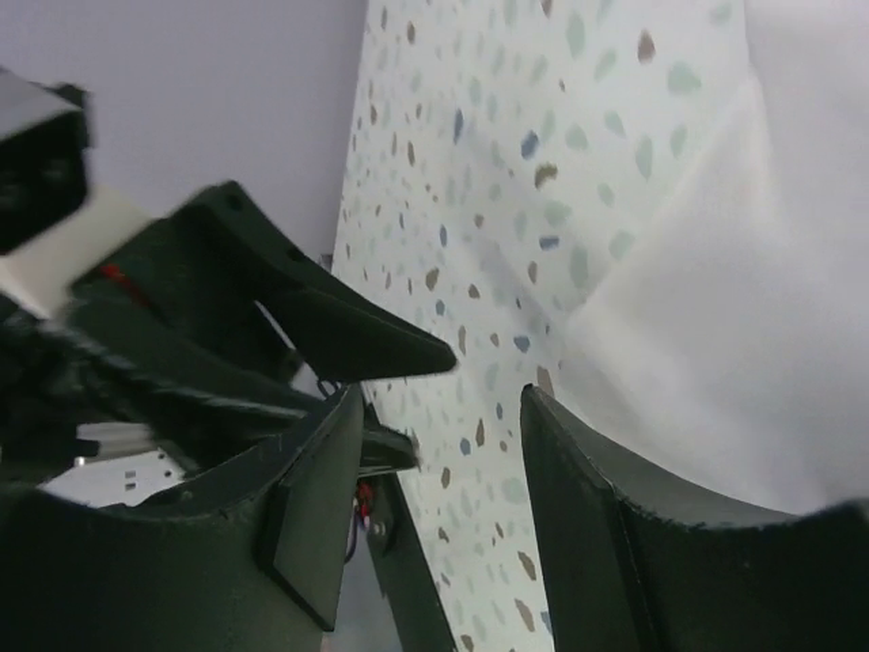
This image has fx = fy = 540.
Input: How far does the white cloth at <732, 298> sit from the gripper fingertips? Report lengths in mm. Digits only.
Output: 103
